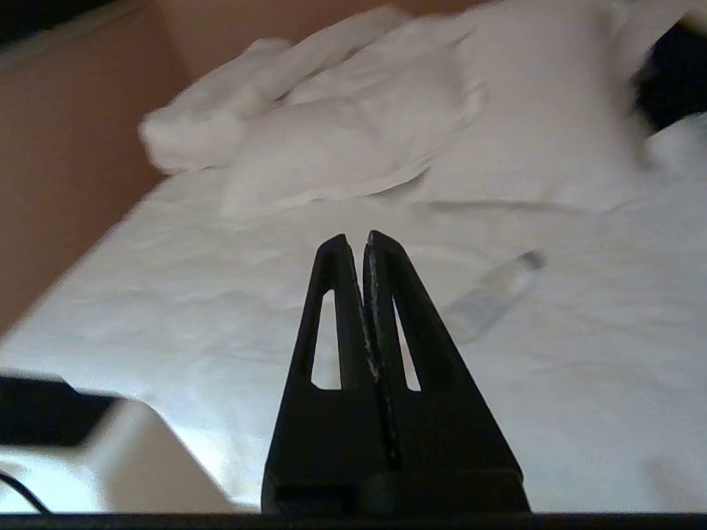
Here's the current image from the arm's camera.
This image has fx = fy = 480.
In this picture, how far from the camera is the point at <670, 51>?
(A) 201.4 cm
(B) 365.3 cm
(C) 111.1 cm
(C)
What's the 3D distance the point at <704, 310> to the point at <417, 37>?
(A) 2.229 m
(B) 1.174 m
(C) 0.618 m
(B)
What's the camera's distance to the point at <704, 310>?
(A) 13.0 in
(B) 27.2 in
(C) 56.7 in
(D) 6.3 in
(B)
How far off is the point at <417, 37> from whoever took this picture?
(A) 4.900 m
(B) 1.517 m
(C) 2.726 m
(B)
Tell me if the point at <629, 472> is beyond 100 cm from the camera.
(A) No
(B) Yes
(A)
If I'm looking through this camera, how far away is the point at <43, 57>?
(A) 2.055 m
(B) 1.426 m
(A)
